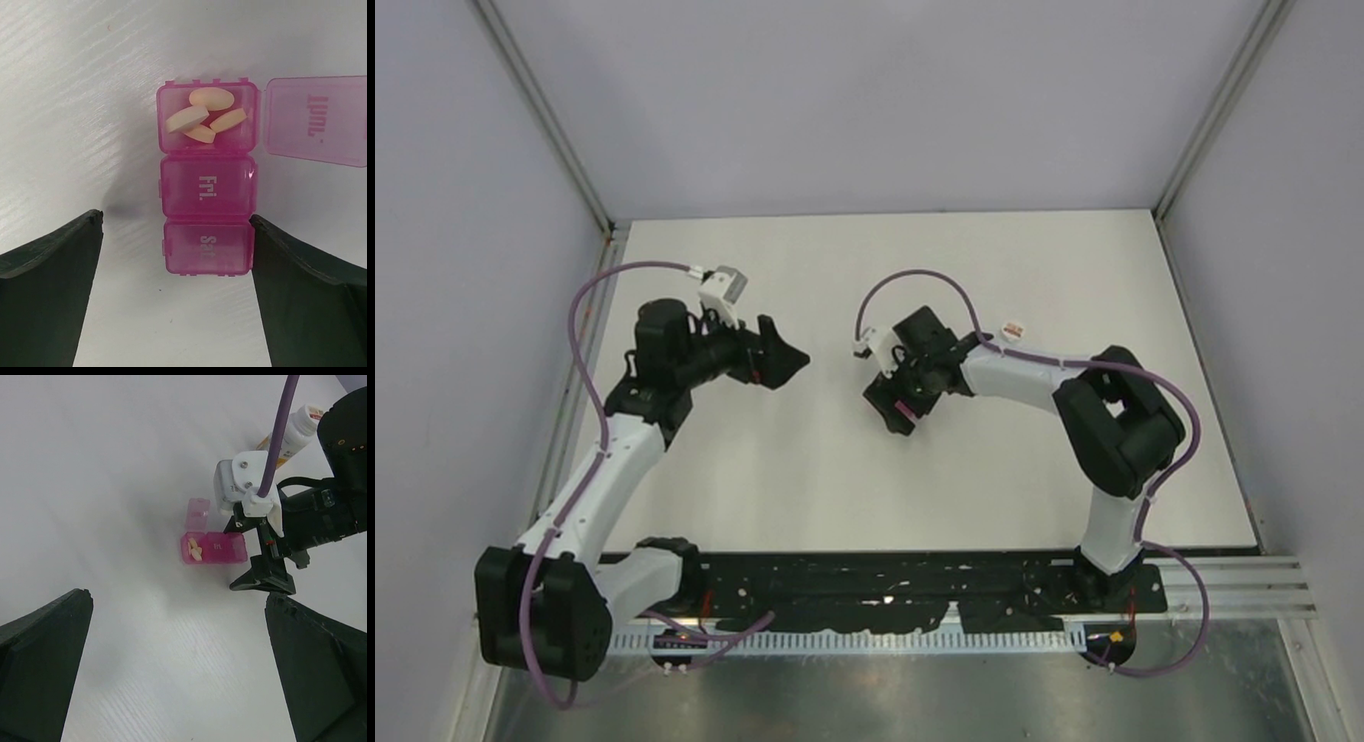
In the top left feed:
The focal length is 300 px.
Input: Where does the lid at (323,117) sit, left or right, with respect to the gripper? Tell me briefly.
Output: right
